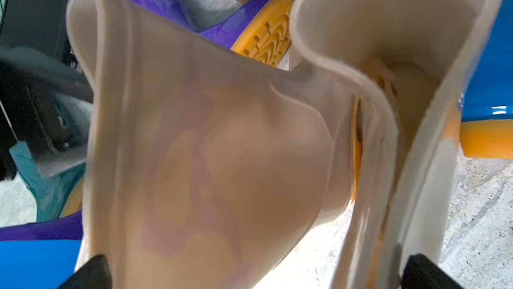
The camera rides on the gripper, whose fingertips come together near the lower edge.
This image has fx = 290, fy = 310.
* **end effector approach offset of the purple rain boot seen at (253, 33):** 0.28 meters.
